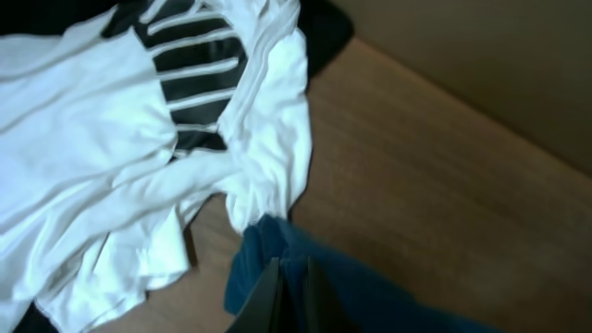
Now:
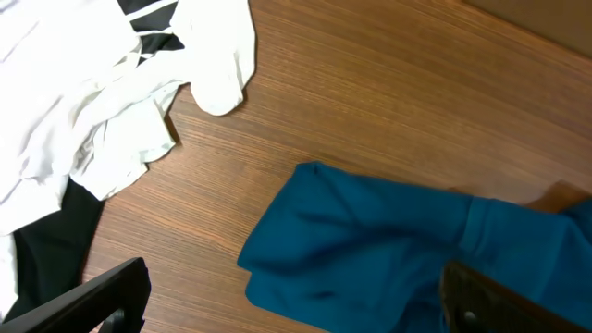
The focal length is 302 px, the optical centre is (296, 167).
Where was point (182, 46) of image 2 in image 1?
[225, 147]
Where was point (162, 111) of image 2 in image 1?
[183, 224]
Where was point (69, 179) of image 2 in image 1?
[32, 305]
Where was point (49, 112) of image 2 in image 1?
[36, 209]
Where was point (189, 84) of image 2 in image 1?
[224, 195]
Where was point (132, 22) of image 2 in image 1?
[173, 113]
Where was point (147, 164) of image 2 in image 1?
[148, 292]
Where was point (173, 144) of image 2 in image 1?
[187, 270]
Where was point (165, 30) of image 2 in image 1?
[209, 127]
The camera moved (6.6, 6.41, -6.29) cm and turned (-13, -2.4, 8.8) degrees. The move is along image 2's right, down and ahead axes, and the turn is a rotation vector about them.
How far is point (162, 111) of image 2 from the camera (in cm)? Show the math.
Same point in image 1: (183, 224)
Lens distortion: small
With the camera's turn undone = (183, 224) rotated by (13, 2.4, -8.8) degrees = (204, 170)
Disparity in y = 170 - 111 = 59 px
Pixels from centre = 170 - 167 = 3 px
Depth = (focal length * move down - pixels from centre * move ahead) / disparity = (302 * 6.41 - 3 * (-6.29)) / 59 = (1935.82 - (-18.87)) / 59 = 1954.69 / 59 = 33.1 cm
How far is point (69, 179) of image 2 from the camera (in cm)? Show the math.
Same point in image 1: (32, 305)
Lens distortion: small
With the camera's turn undone = (32, 305) rotated by (13, 2.4, -8.8) degrees = (90, 259)
Disparity in y = 259 - 179 = 80 px
Pixels from centre = 259 - 167 = 92 px
Depth = (focal length * move down - pixels from centre * move ahead) / disparity = (302 * 6.41 - 92 * (-6.29)) / 80 = (1935.82 - (-578.68)) / 80 = 2514.5 / 80 = 31.4 cm
